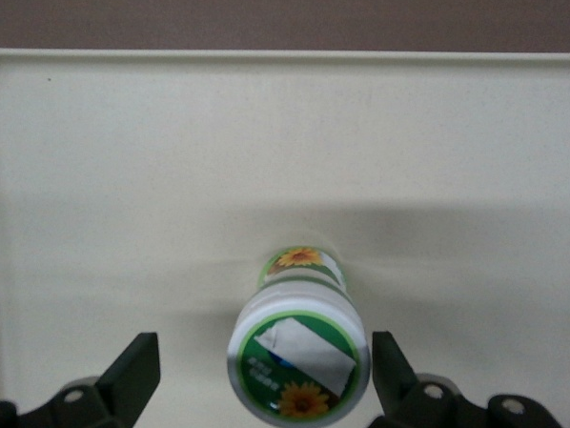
is the green gum located at <300, 362> further away than 110 millimeters from cam
(yes/no)
Answer:
Yes.
is the tray located at <95, 170> further away than 97 millimeters from cam
(yes/no)
Answer:
Yes.
is the point at <180, 163> further away than 130 millimeters from cam
(yes/no)
Answer:
Yes.
is the point at <170, 355> further away than 310 millimeters from cam
(yes/no)
Answer:
No.
is the point at <391, 363> further away than 48 millimeters from cam
(yes/no)
Answer:
Yes.
is the point at <142, 156> further away than 400 millimeters from cam
(yes/no)
Answer:
No.
